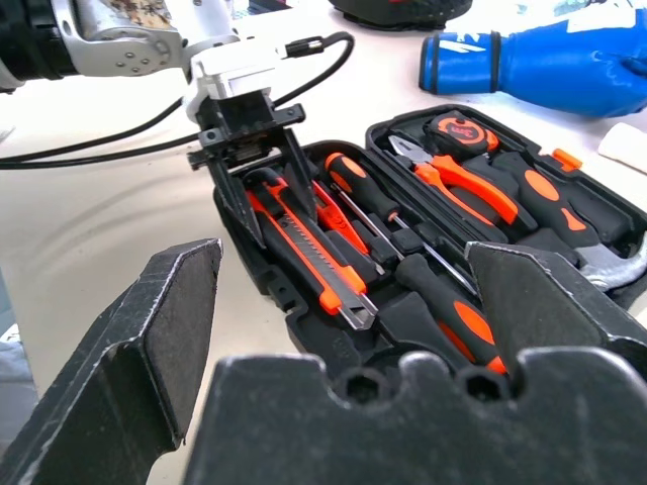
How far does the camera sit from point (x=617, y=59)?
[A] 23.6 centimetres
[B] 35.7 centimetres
B
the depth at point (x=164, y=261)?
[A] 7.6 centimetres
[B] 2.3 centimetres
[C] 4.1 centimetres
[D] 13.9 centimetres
A
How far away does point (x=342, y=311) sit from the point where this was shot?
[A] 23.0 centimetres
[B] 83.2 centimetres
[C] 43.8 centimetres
A
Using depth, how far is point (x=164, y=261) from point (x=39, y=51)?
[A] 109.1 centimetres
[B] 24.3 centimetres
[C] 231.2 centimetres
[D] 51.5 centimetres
B
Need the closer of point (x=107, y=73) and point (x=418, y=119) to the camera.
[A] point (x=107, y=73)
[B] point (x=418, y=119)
A
